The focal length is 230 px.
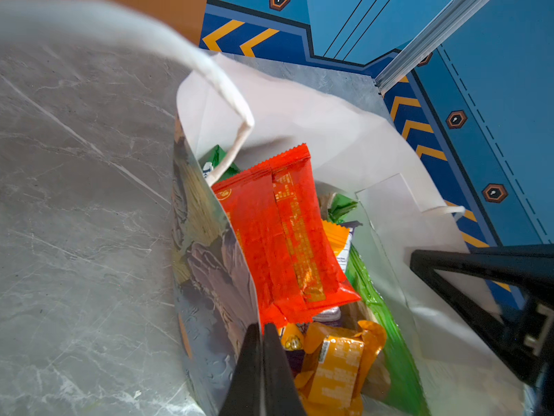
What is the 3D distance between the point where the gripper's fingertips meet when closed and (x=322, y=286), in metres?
0.043

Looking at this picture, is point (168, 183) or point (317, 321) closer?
point (317, 321)

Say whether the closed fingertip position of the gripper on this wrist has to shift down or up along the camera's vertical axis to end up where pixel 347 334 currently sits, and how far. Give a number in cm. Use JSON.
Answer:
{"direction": "down", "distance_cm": 3.0}

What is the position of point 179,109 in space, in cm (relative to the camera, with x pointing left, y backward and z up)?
(4.8, -11.1, 4.6)

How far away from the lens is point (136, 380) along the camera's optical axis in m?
0.262

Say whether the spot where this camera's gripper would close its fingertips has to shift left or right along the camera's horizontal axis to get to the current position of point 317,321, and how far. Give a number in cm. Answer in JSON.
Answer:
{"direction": "right", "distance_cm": 3.4}

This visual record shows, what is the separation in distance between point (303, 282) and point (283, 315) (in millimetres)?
22

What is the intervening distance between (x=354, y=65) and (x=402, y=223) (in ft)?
2.123

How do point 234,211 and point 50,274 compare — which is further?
point 50,274

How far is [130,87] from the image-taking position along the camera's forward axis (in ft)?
1.190

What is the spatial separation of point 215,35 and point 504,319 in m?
0.568

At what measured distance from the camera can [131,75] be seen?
370 millimetres

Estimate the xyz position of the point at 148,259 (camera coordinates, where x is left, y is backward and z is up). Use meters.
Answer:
(0.174, -0.303, -0.064)

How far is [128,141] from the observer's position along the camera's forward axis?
0.337m

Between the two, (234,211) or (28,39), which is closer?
(234,211)

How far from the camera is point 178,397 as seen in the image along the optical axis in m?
0.277

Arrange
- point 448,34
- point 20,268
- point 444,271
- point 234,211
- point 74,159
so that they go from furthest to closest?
point 448,34 > point 74,159 > point 20,268 > point 444,271 > point 234,211

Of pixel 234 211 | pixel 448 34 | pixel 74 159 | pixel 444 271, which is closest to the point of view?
pixel 234 211

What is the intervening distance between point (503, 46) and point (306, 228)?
2.427 feet

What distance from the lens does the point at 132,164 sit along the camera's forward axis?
33.0 cm

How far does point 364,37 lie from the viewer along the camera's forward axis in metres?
0.605

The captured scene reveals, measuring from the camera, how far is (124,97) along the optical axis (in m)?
0.354

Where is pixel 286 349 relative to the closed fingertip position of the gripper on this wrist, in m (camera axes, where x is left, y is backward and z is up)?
(-0.013, -0.062, -0.039)

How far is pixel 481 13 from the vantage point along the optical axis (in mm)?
575

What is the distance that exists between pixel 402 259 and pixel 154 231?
11.83 inches

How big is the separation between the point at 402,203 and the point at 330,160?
63 mm

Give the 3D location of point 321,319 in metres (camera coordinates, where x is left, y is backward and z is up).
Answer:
(-0.031, -0.168, -0.073)
